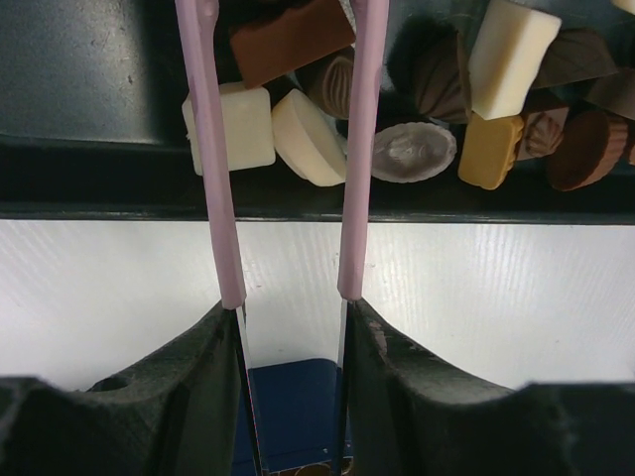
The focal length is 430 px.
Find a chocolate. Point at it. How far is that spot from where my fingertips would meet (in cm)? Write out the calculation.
Where the fingertips would meet: at (292, 293), depth ≈ 14.9 cm
Chocolate: at (576, 59), depth ≈ 14.2 cm
Forward = object depth − fingertip depth = 14.2 − 14.9 = -0.7 cm
Right of the fingertips ≈ 9.5 cm
Down from the fingertips ≈ -7.9 cm
Distance = √(forward² + right² + down²) = √((-0.7)² + 9.5² + (-7.9)²) = 12.4 cm
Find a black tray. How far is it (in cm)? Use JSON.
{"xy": [30, 89], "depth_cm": 13.3}
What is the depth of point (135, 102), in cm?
14.2
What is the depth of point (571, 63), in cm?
14.3
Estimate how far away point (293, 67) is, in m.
0.125
